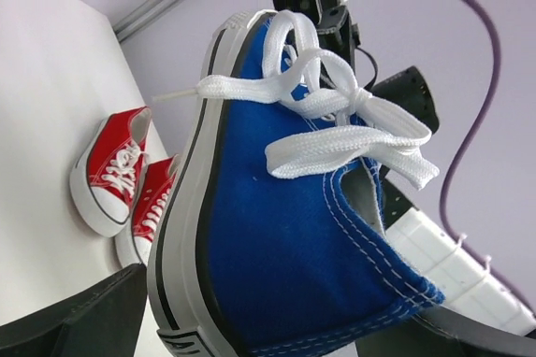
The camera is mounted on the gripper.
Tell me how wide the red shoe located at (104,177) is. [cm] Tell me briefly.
Somewhere near 8.9 cm.
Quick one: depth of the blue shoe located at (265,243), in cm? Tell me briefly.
10.3 cm, roughly.
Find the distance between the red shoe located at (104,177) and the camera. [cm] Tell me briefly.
49.7 cm from the camera.
